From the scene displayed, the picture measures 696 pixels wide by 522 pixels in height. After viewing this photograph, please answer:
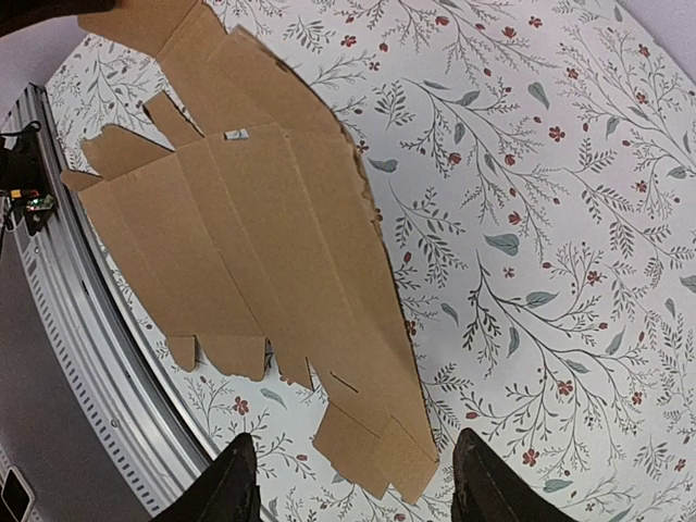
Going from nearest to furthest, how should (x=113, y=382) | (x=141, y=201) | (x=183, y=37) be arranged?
(x=183, y=37), (x=141, y=201), (x=113, y=382)

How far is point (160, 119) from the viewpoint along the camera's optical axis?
0.197 meters

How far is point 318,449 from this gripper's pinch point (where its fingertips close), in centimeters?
25.8

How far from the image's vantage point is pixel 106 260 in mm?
385

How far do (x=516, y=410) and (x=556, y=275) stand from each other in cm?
13.0

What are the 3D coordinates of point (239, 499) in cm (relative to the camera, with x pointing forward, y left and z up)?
(7.7, 2.8, -6.1)

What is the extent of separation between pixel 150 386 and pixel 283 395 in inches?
6.54

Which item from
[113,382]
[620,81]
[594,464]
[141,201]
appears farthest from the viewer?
[113,382]

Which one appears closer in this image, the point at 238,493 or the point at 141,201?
the point at 238,493

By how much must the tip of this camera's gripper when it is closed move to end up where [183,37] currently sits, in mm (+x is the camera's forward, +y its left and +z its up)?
(26, 67, 140)

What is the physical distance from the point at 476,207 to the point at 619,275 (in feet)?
0.524

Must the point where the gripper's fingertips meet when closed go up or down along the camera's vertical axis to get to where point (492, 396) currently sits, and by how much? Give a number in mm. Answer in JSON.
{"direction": "down", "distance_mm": 73}

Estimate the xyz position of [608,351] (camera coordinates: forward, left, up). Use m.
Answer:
(0.288, -0.248, -0.089)

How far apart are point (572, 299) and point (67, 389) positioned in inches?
24.22

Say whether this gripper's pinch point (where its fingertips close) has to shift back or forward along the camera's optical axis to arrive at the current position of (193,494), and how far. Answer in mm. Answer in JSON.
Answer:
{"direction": "back", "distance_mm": 32}

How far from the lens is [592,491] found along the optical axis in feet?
0.907

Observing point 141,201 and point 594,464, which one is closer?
point 141,201

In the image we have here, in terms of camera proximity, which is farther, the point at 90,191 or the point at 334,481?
the point at 334,481

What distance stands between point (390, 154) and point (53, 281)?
0.471 m

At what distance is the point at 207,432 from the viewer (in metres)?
0.348

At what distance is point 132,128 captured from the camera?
0.394m

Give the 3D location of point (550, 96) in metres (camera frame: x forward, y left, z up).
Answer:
(0.314, -0.204, 0.165)

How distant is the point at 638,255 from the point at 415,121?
0.852 feet

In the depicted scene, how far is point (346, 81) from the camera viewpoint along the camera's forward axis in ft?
1.149

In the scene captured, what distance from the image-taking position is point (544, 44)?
0.318 meters

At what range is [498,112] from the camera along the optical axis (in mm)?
322

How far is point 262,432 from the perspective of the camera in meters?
0.338
